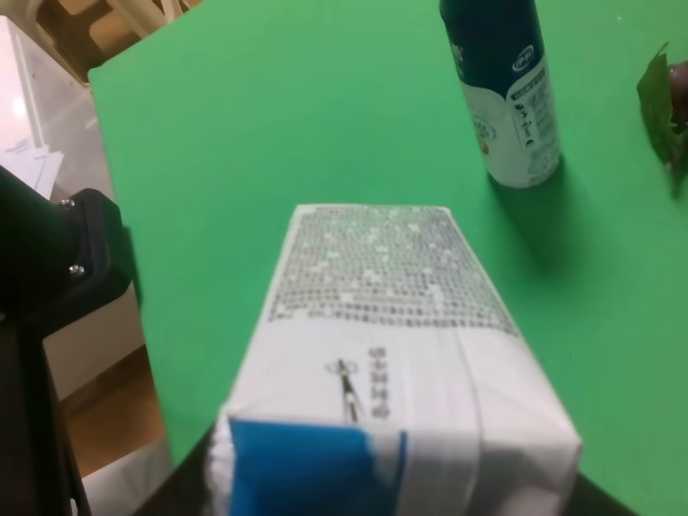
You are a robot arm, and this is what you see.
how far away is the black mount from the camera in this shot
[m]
0.503

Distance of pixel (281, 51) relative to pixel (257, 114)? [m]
0.073

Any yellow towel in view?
no

